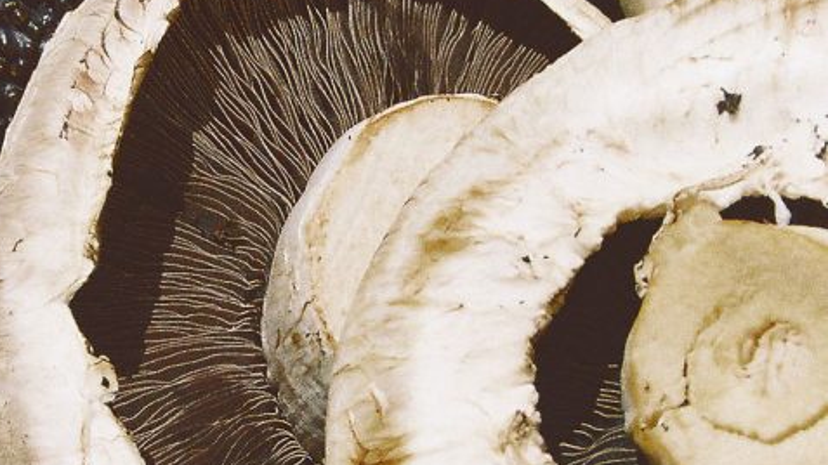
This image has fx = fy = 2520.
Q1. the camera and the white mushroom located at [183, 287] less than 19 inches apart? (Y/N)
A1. Y

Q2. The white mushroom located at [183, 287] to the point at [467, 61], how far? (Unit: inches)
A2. As the crow flies, the white mushroom located at [183, 287] to the point at [467, 61] is 1.7 inches.

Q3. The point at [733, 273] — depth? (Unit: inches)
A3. The z-distance from the camera to the point at [733, 273] is 9.5 inches.

